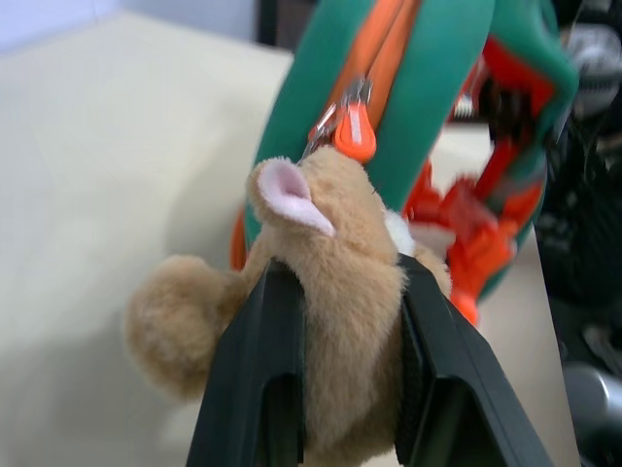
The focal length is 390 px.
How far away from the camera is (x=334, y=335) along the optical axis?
0.216ft

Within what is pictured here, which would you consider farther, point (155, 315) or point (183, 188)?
point (183, 188)

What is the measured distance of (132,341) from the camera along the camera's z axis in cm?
8.2

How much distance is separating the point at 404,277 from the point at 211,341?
0.140 feet

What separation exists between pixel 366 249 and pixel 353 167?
30 mm

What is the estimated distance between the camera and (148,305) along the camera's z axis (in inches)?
3.27

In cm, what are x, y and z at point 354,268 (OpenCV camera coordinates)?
(0.8, 0.6, 7.0)

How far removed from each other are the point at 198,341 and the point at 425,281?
0.048 metres

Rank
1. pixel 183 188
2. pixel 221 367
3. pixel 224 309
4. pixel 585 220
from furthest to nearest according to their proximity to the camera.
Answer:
pixel 585 220
pixel 183 188
pixel 224 309
pixel 221 367

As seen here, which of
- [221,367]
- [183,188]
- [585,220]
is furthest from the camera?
[585,220]

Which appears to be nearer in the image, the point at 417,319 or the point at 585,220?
the point at 417,319

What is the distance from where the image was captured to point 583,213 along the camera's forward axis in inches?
35.89

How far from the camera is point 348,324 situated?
0.066 meters

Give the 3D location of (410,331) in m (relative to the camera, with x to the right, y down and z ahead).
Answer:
(0.016, 0.016, 0.063)

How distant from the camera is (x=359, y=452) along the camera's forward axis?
0.069 metres

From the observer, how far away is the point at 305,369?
0.218ft

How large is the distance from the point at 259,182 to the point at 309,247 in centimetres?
1.5

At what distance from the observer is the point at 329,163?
0.092 m

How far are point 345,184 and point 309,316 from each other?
0.106 feet

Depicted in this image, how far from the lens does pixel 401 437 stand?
0.221 ft

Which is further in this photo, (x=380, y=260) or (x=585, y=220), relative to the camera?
(x=585, y=220)

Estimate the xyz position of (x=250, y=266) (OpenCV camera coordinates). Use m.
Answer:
(-0.015, 0.007, 0.092)
